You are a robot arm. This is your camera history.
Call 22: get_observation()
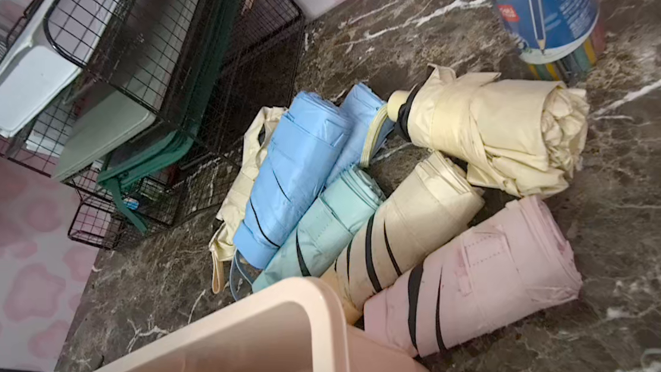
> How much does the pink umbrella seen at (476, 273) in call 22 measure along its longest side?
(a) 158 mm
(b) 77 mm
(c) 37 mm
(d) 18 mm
a
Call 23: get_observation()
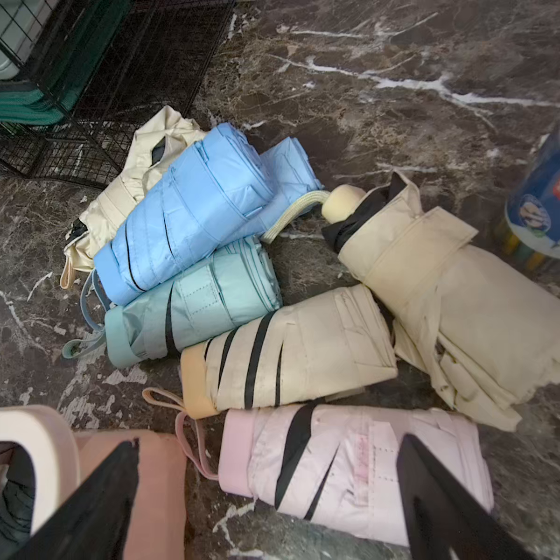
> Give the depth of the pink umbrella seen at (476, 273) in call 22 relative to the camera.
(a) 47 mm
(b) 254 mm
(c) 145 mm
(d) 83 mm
b
